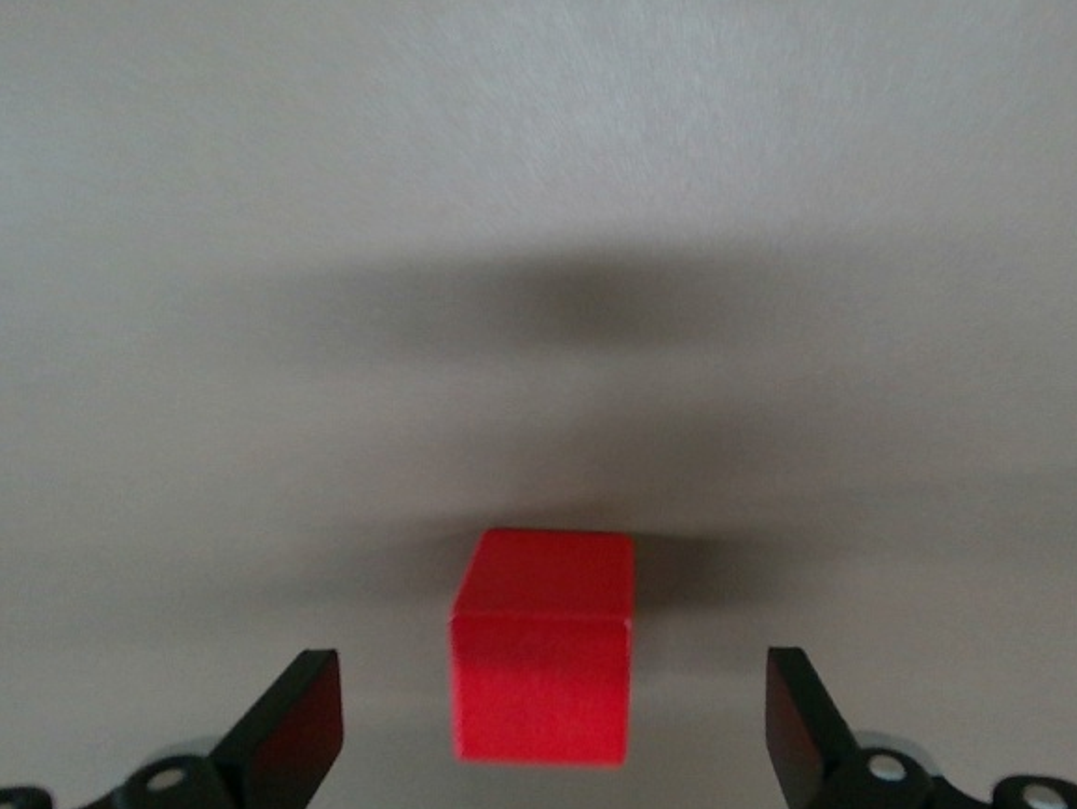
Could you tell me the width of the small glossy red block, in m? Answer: Roughly 0.047 metres.
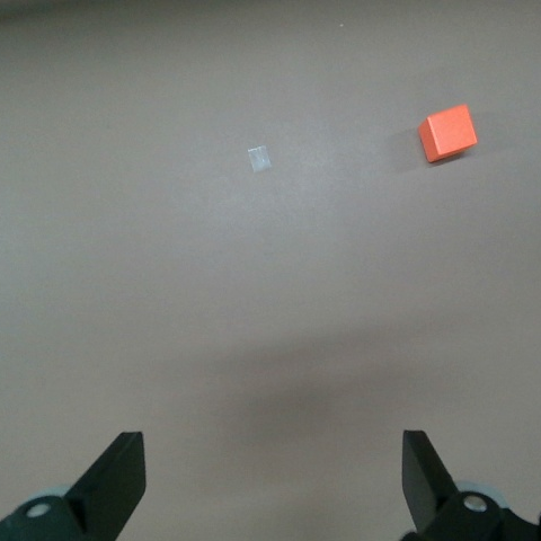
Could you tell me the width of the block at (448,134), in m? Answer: Roughly 0.062 metres.
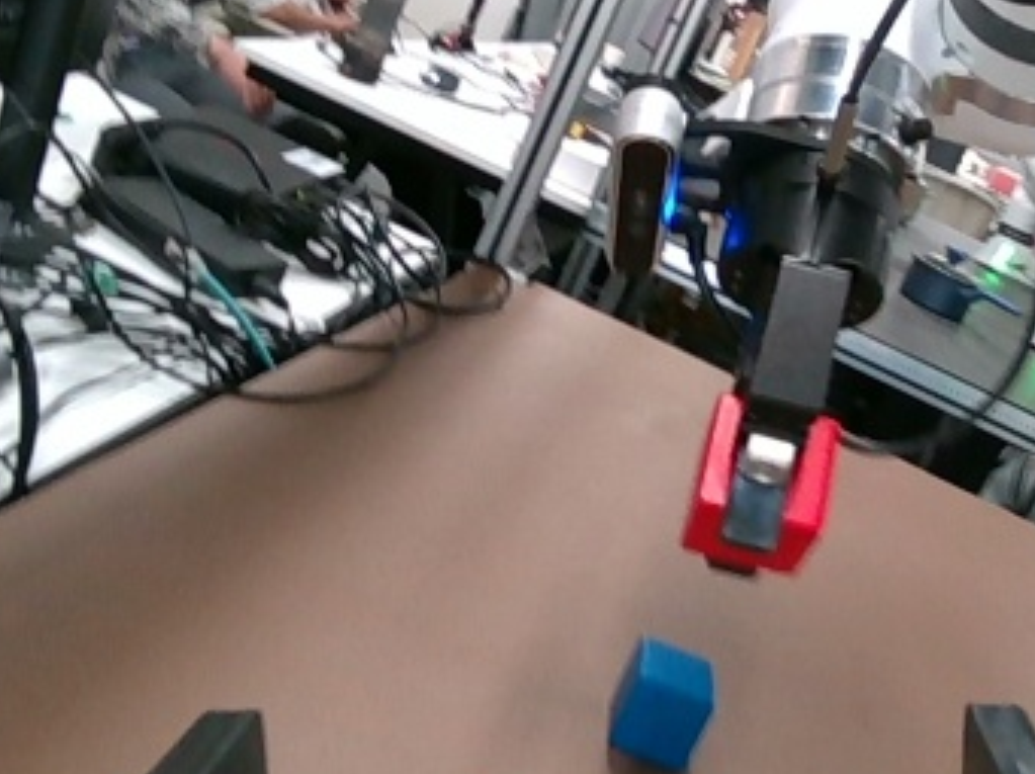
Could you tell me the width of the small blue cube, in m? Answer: Roughly 0.055 metres.
